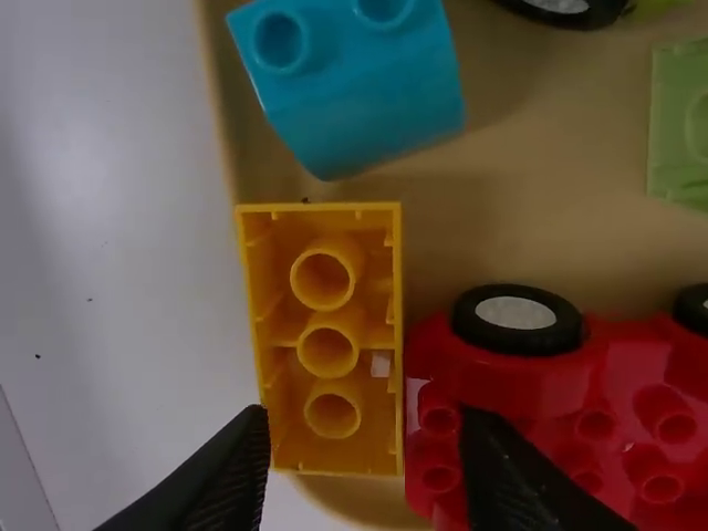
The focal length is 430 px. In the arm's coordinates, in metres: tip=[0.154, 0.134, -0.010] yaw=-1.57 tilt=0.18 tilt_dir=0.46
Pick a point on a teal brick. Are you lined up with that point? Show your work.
Teal brick: at (360, 83)
Spot straight below the gripper: (365, 426)
Error right in the picture ≈ 0.000 m
Error up in the picture ≈ 0.069 m
Picture right, in the arm's axes = (cos(yaw), sin(yaw)) = (cos(-1.57), sin(-1.57)) = (0.001, -1.000)
Picture up, in the arm's axes = (-sin(yaw), cos(yaw)) = (1.000, 0.001)
Move = error right · picture right + error up · picture up = 0.000 · (0.001, -1.000) + 0.069 · (1.000, 0.001) = (0.069, 0.000) m
Target = tip + move = (0.154, 0.134) + (0.069, 0.000) = (0.223, 0.134) m
Length of the move = √(0.069² + 0.000²) = 0.069 m
Lined up (within 0.02 m)? 0.069 ≥ 0.02, so no
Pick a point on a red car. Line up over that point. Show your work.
Red car: at (575, 382)
Spot straight below the gripper: (365, 426)
Error right in the picture ≈ 0.040 m
Error up in the picture ≈ 0.018 m
Picture right, in the arm's axes = (cos(yaw), sin(yaw)) = (cos(-1.57), sin(-1.57)) = (0.001, -1.000)
Picture up, in the arm's axes = (-sin(yaw), cos(yaw)) = (1.000, 0.001)
Move = error right · picture right + error up · picture up = 0.040 · (0.001, -1.000) + 0.018 · (1.000, 0.001) = (0.018, -0.040) m
Target = tip + move = (0.154, 0.134) + (0.018, -0.040) = (0.172, 0.094) m
Length of the move = √(0.018² + (-0.040)²) = 0.044 m
Already lined up (within 0.02 m)? 0.044 ≥ 0.02, so no
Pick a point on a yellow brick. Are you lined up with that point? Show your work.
Yellow brick: at (330, 278)
Spot straight below the gripper: (365, 426)
Error right in the picture ≈ -0.007 m
Error up in the picture ≈ 0.033 m
Picture right, in the arm's axes = (cos(yaw), sin(yaw)) = (cos(-1.57), sin(-1.57)) = (0.001, -1.000)
Picture up, in the arm's axes = (-sin(yaw), cos(yaw)) = (1.000, 0.001)
Move = error right · picture right + error up · picture up = -0.007 · (0.001, -1.000) + 0.033 · (1.000, 0.001) = (0.033, 0.007) m
Target = tip + move = (0.154, 0.134) + (0.033, 0.007) = (0.187, 0.141) m
Length of the move = √(0.033² + 0.007²) = 0.034 m
Lined up (within 0.02 m)? 0.034 ≥ 0.02, so no
